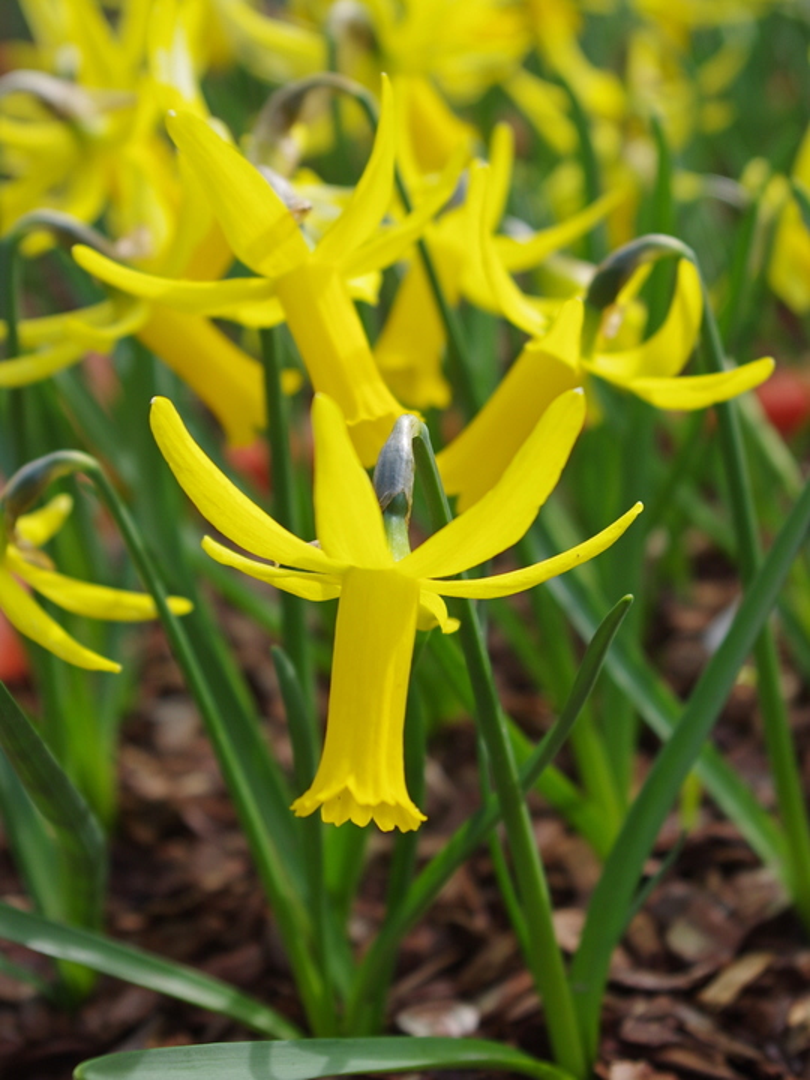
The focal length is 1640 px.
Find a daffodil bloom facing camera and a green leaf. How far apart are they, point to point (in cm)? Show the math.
Daffodil bloom facing camera: pixel (377, 584), depth ≈ 22.2 cm
Green leaf: pixel (483, 816), depth ≈ 25.7 cm
Gap across the image ≈ 4.1 cm
Depth gap = 25.7 - 22.2 = 3.5 cm
Straight-line distance = sqrt(gap across the image^2 + depth gap^2) = sqrt(4.1^2 + 3.5^2) = 5.4 cm
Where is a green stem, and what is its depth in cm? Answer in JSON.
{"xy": [221, 744], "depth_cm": 27.4}
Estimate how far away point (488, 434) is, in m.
0.263
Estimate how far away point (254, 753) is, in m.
0.299
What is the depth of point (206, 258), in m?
0.291
